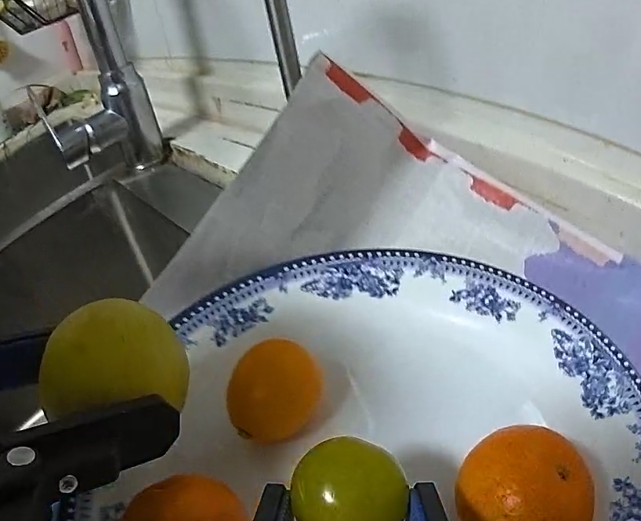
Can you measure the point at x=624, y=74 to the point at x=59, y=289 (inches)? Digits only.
15.0
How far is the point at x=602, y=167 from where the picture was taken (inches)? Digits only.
8.0
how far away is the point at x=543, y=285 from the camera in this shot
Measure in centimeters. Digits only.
20.3
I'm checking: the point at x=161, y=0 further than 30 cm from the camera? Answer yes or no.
Yes
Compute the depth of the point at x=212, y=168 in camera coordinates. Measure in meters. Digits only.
0.396
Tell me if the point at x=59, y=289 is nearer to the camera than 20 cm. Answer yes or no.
No
